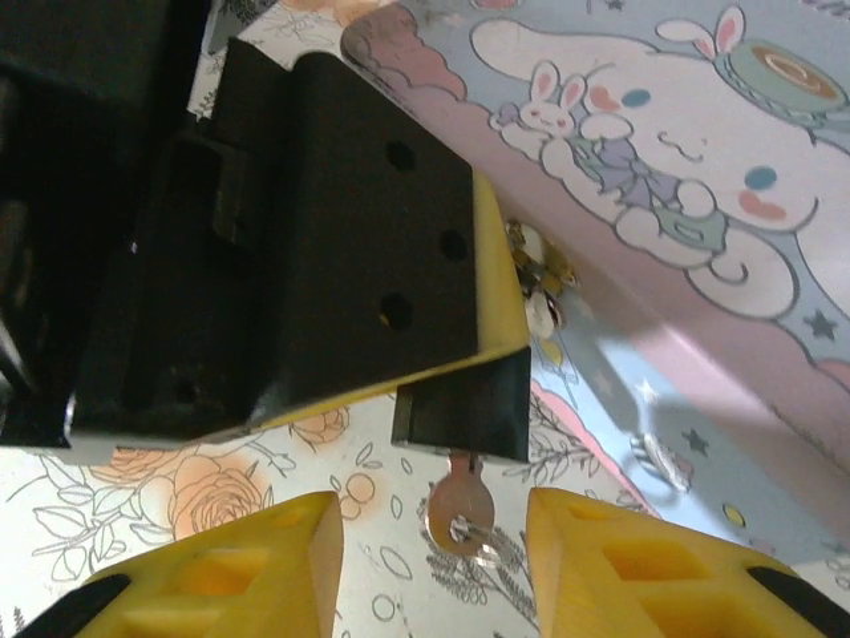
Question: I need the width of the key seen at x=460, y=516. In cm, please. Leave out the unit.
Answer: 1.3

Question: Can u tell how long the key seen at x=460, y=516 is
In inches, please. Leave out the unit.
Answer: 0.8

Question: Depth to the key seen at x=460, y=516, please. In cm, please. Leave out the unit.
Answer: 10.4

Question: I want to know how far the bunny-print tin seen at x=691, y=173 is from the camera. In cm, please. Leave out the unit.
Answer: 11.2

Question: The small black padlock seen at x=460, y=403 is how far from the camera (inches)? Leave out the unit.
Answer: 4.1

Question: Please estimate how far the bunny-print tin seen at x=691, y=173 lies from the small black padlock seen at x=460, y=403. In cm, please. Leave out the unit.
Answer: 7.1

